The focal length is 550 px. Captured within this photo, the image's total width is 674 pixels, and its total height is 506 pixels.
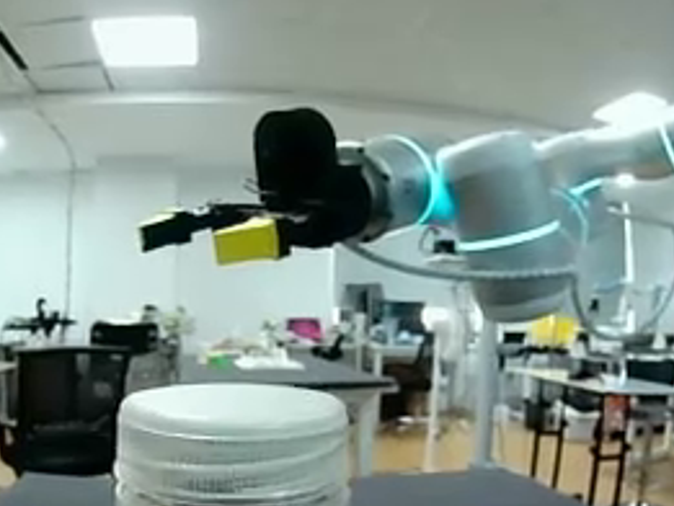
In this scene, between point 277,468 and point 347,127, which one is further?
point 347,127

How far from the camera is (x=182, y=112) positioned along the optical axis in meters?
3.83

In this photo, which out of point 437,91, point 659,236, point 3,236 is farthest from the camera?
point 659,236

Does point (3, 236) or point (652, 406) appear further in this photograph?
point (3, 236)

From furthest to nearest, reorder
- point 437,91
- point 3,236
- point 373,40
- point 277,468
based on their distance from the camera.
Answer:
point 3,236 → point 437,91 → point 373,40 → point 277,468

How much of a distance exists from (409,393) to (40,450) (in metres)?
3.36

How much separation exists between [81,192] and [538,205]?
187.83 inches

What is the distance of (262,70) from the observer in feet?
11.42

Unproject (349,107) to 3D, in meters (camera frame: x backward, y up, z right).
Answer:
(-3.920, 1.064, 0.120)

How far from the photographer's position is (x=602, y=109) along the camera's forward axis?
3.88m

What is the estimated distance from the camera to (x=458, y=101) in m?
3.97

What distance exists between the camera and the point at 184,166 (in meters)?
4.78

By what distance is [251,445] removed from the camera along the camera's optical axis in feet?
0.25

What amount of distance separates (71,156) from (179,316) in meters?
1.81

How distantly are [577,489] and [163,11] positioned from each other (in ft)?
11.72

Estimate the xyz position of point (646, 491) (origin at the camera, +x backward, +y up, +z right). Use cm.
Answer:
(-280.9, -138.0, 202.8)

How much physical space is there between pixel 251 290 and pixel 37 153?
2318mm

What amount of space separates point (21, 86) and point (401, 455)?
3855 millimetres

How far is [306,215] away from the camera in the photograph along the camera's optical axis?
0.40 m

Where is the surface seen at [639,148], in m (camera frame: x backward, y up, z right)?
(-0.696, 0.158, 0.441)

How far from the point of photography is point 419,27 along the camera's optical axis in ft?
9.55

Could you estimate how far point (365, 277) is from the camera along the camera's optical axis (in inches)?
191.72

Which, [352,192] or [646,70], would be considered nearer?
[352,192]
